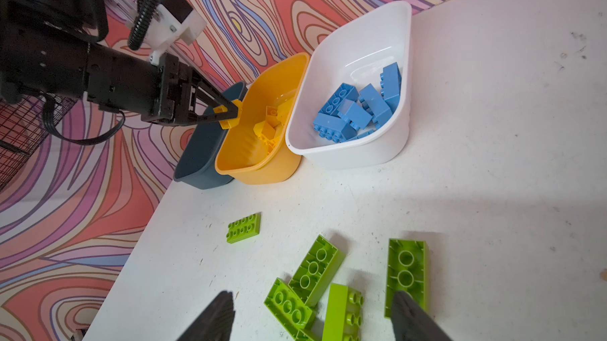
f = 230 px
Operator: From this vantage point, how far off is the white tub at pixel 367,44 (m)? Reply in plain English.
Robot: Somewhere near 0.388 meters.
Operator: What left-right and up-down translation of the end effector aligns it with the white tub at pixel 367,44, leaving depth alone (m)? Reply in plain English.
Robot: I'd say 0.106 meters right and 0.102 meters up.
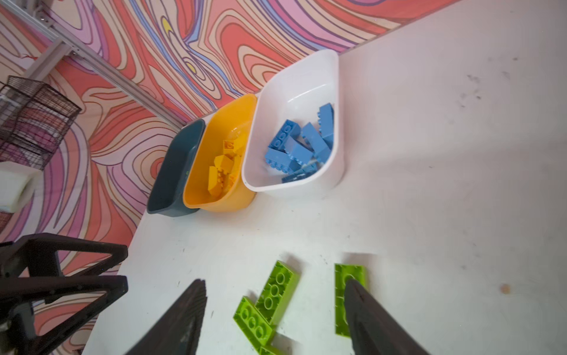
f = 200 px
Operator: From this vantage point, how far off is the green brick at pixel 258,332 (m)? Reply in plain English.
Robot: Somewhere near 0.259 meters.
Operator: What left-right and up-down translation of the end effector aligns it with the green brick at pixel 258,332, leaving depth alone (m)? Reply in plain English.
Robot: I'd say 0.015 meters left and 0.198 meters down.
